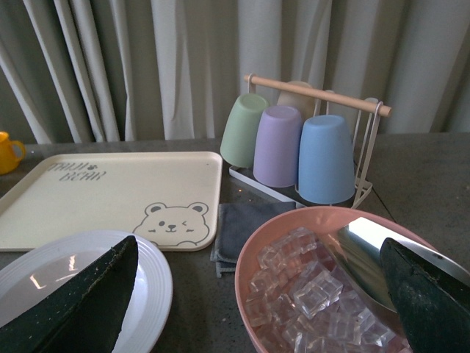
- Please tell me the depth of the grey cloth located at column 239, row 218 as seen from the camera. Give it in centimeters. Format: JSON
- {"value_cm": 43.5}
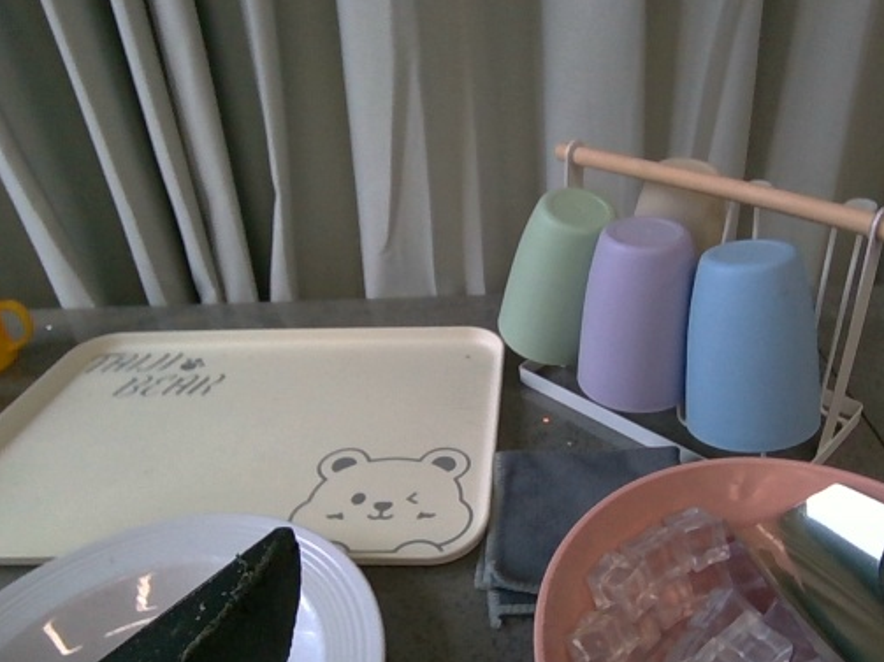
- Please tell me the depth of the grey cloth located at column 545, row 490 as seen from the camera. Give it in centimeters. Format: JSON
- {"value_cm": 43.1}
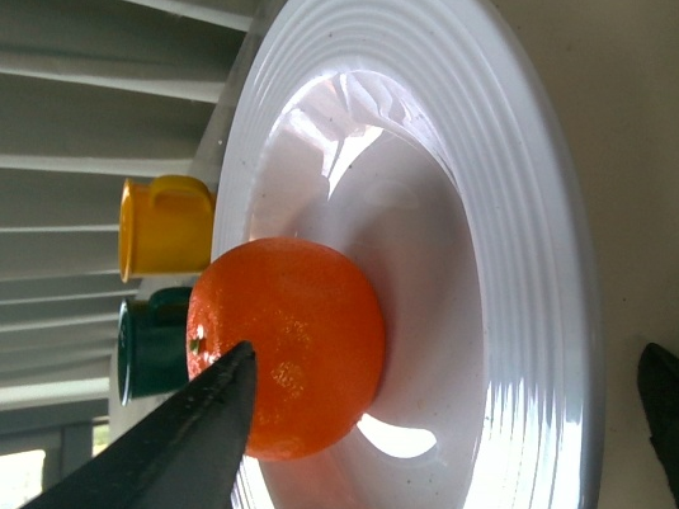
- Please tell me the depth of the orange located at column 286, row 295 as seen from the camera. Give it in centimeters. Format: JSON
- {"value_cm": 14.8}
